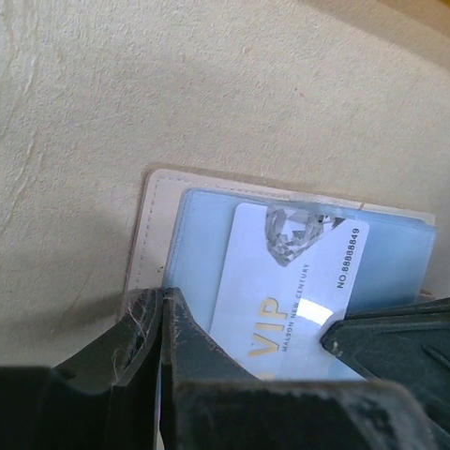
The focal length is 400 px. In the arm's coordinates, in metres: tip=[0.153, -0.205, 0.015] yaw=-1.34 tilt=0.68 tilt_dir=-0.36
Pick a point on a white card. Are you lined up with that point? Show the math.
White card: pixel (281, 304)
Going straight down, the gripper lands at: (156, 290)
Error right in the image: about 0.047 m
Error up in the image: about -0.008 m
Image right, in the arm's axes = (cos(yaw), sin(yaw)) = (cos(-1.34), sin(-1.34)) = (0.229, -0.973)
Image up, in the arm's axes = (-sin(yaw), cos(yaw)) = (0.973, 0.229)
Move = error right * image right + error up * image up = 0.047 * (0.229, -0.973) + (-0.008) * (0.973, 0.229) = (0.003, -0.048) m
New position = tip + move = (0.153, -0.205) + (0.003, -0.048) = (0.156, -0.253) m
Length of the move = sqrt(0.003^2 + (-0.048)^2) = 0.048 m
Lined up (within 0.02 m)? 0.048 >= 0.02, so no
